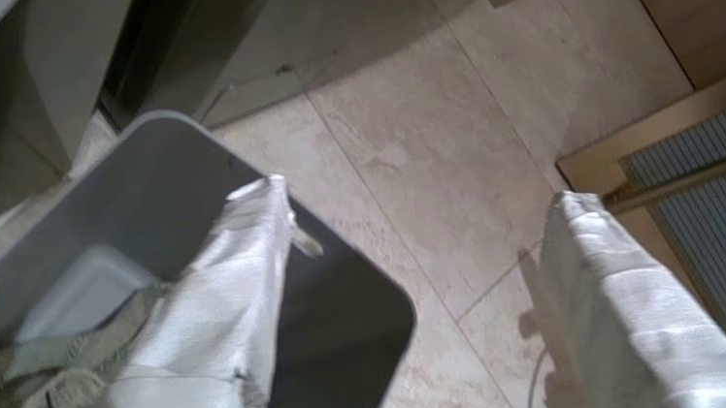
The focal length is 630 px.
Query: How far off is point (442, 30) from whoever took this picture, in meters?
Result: 1.069m
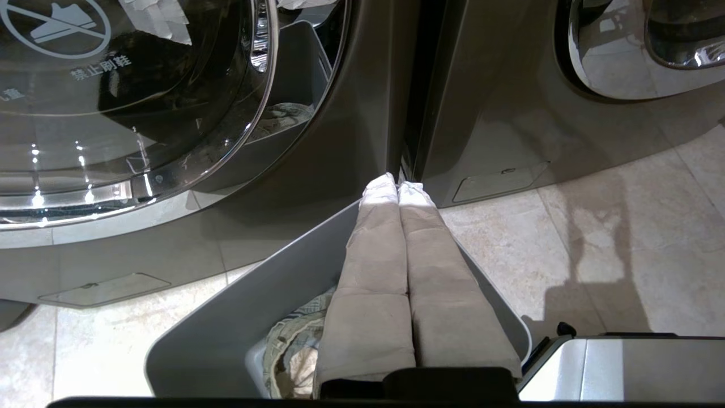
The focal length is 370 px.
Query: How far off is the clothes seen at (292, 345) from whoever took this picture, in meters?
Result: 0.628m
